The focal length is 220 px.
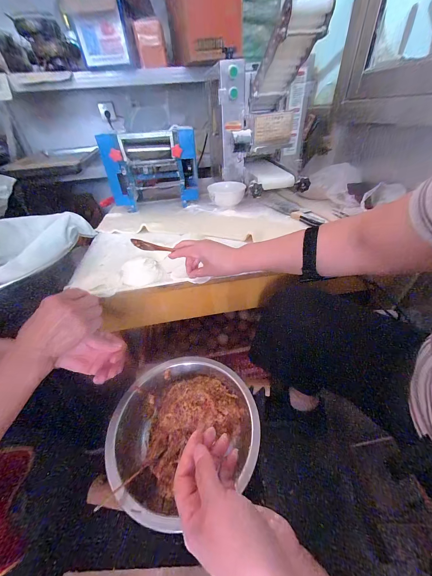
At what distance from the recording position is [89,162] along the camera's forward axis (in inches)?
40.49

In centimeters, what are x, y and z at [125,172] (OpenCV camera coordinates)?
(-31.9, -40.6, 77.5)

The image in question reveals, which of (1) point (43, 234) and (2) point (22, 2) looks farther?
(2) point (22, 2)

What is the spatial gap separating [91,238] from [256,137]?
2.026 feet

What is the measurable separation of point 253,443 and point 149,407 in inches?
9.03

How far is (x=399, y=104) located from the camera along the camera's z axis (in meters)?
0.58

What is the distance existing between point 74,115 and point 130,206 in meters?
0.87

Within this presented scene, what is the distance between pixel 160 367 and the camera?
1.674 feet

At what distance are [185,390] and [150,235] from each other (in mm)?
459

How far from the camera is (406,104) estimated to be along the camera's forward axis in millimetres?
567

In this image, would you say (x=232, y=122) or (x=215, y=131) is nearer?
(x=232, y=122)

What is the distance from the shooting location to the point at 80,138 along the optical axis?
53.39 inches

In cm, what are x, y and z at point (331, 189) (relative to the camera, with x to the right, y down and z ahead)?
(40.8, -35.1, 78.1)

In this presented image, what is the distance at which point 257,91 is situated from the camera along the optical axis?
2.220 ft

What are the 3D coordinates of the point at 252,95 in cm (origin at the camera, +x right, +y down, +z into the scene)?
(11.6, -60.9, 69.6)

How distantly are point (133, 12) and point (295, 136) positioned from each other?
974mm

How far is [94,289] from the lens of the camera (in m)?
0.49

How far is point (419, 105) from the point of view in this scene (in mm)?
543

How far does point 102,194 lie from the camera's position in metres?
1.18

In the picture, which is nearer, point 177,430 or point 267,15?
point 177,430

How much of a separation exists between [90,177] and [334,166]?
3.539ft

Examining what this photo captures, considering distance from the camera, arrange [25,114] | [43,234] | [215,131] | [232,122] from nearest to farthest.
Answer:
[43,234], [232,122], [215,131], [25,114]

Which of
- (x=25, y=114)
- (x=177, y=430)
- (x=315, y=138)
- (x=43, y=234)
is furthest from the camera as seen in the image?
(x=25, y=114)
